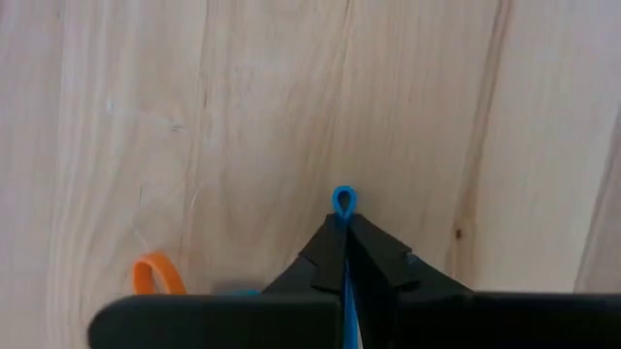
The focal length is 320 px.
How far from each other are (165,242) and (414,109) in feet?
0.311

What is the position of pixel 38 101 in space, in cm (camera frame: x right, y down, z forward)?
(-9.0, -2.5, 10.2)

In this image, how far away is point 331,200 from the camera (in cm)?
10.5

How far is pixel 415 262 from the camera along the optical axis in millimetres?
70

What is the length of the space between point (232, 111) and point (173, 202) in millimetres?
37

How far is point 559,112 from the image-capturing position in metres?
0.102

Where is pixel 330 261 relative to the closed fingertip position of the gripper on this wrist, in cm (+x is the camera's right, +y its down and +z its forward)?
(-0.6, 0.0, -3.9)

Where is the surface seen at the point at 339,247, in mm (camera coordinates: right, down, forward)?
(6, 17, 78)

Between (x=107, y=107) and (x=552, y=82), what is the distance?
14.6cm

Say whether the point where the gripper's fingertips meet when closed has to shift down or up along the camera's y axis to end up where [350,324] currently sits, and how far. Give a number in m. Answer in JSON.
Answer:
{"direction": "down", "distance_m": 0.029}

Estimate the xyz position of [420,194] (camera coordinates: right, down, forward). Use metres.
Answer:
(0.036, 0.006, 0.105)

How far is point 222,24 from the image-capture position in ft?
0.327

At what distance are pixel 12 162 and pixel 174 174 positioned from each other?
54 mm

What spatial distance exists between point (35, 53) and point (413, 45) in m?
0.122

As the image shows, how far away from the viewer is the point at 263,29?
0.328 ft

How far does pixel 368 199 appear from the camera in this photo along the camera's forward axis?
0.105 m

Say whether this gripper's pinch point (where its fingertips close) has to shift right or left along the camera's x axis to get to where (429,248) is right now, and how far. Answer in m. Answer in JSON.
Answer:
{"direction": "right", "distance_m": 0.030}

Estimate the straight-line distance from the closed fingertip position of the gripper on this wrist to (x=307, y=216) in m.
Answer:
0.014

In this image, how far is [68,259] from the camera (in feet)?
0.352

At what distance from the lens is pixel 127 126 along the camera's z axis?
0.337 ft

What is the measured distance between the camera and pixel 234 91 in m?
0.102

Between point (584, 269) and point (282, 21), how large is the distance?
132 mm
